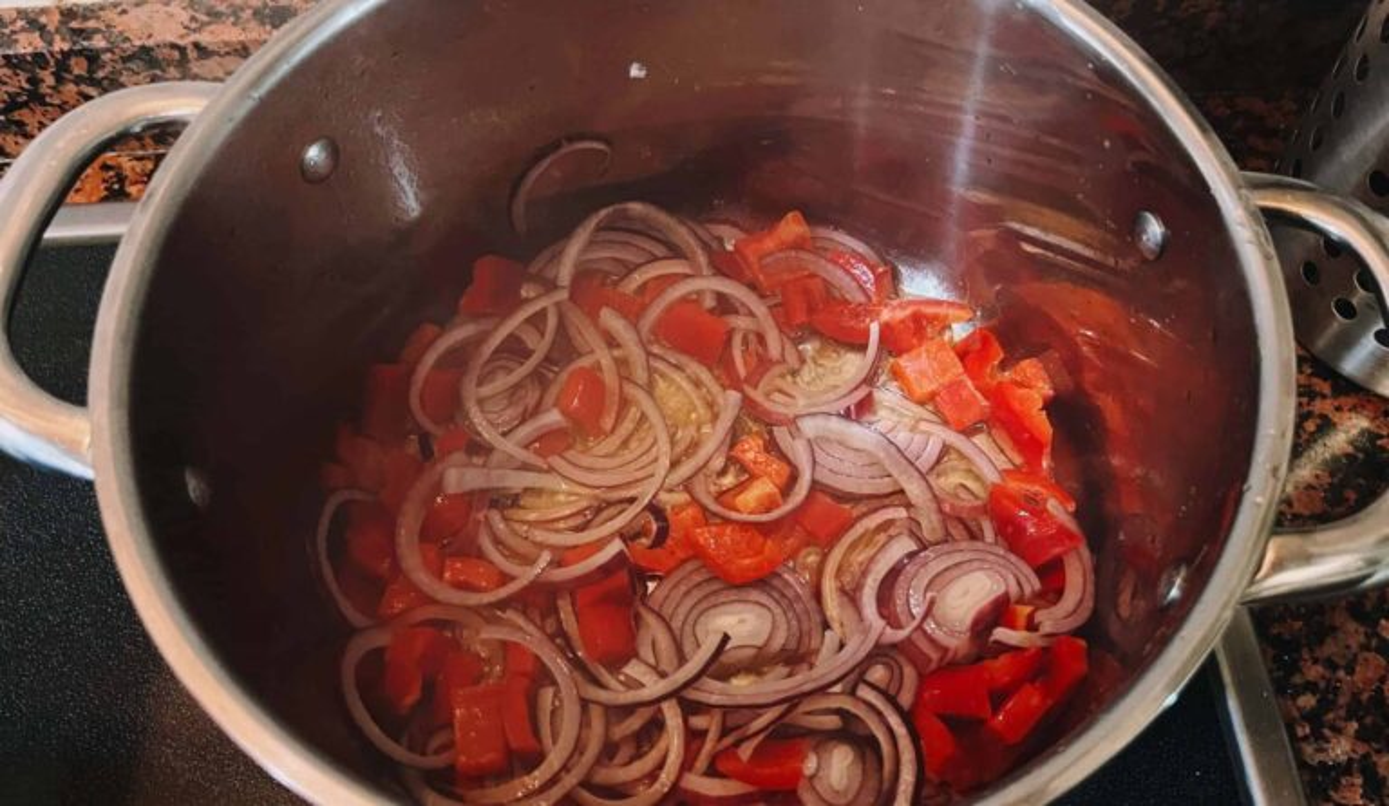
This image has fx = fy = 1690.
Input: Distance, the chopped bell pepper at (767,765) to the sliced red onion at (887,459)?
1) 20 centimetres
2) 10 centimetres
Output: 2
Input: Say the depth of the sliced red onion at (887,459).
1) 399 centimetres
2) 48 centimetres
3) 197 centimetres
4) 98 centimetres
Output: 2
